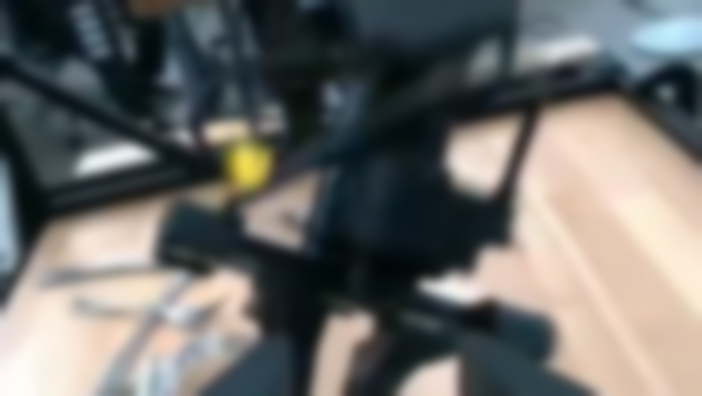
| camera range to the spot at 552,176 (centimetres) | 71.0 |
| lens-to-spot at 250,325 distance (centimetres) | 59.0 |
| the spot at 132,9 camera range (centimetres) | 234.8 |
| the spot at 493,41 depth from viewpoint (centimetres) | 25.8 |
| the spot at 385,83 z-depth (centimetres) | 27.4 |
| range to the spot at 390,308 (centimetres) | 29.6 |
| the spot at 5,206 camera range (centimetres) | 78.0 |
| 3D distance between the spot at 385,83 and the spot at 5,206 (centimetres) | 65.7 |
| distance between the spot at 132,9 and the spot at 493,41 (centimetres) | 230.9 |
